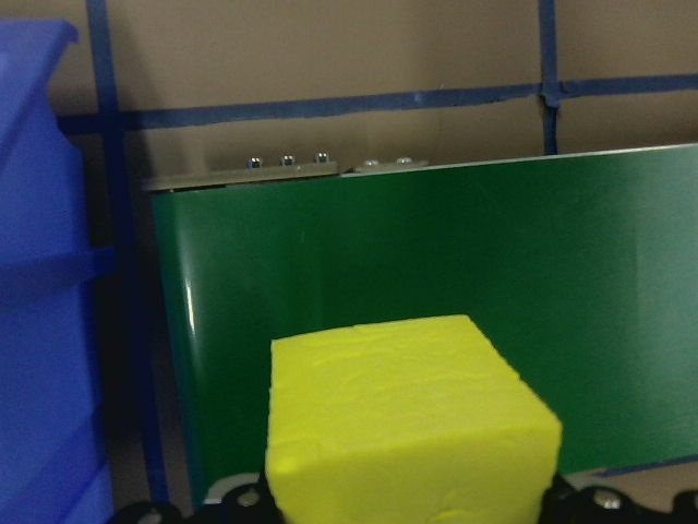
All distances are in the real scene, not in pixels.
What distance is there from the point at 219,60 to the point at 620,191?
0.212 metres

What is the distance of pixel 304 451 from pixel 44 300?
15.7 cm

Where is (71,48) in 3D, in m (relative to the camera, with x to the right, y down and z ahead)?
(-0.147, -0.112, 0.263)

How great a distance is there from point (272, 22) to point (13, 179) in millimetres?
154

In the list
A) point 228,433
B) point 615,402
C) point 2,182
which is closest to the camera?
point 2,182

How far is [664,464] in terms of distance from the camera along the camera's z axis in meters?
0.324

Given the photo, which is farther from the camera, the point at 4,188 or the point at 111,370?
the point at 111,370

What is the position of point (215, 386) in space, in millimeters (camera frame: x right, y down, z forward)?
(-58, 53, 213)

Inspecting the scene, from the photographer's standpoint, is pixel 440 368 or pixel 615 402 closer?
pixel 440 368

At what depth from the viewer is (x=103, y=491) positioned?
26.8cm

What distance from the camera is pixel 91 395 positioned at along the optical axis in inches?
10.13

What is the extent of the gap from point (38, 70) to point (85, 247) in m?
0.096

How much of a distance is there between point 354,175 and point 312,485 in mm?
135

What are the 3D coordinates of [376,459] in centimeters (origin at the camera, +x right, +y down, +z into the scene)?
(0.5, 4.2, 10.8)

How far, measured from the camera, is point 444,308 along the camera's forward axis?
223mm

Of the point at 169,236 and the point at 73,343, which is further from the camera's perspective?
the point at 73,343

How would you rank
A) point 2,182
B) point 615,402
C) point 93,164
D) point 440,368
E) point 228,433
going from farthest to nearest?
point 93,164, point 615,402, point 228,433, point 2,182, point 440,368

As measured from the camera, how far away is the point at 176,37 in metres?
0.268

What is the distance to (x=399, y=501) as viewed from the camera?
0.368ft

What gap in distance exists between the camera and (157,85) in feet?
0.884

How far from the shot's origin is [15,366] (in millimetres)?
186

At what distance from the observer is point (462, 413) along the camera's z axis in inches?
4.60

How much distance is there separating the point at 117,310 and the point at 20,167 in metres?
0.104
